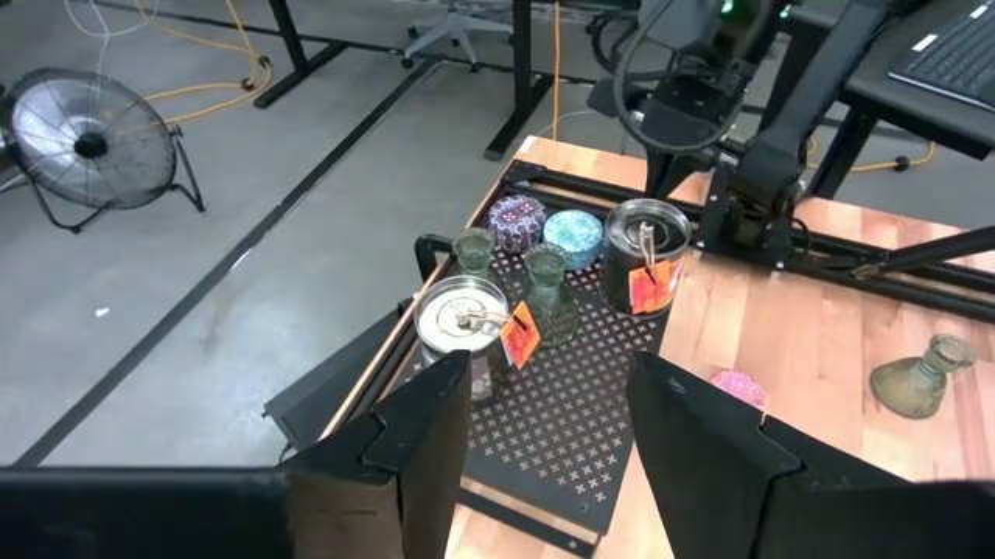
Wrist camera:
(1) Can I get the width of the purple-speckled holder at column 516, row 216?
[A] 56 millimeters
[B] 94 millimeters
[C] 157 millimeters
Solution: [A]
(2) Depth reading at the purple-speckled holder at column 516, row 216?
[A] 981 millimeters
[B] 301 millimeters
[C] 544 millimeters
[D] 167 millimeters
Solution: [C]
